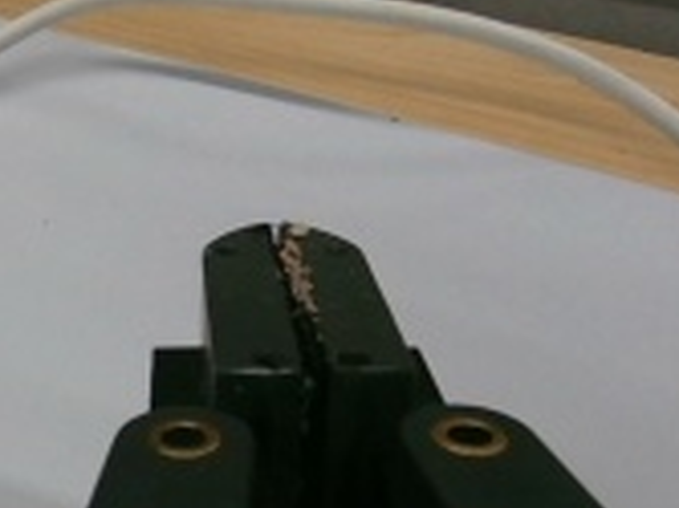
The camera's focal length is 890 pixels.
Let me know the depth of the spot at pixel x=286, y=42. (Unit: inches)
Roughly 12.8 inches.

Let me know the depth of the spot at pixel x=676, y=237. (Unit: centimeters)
Roughly 24.9 centimeters.

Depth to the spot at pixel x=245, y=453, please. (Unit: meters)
Roughly 0.070 meters.

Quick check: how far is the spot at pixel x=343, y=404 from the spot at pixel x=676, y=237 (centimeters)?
Roughly 19.2 centimeters.

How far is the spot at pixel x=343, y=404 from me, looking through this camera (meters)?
Roughly 0.079 meters.

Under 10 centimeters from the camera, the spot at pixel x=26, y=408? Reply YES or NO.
NO.

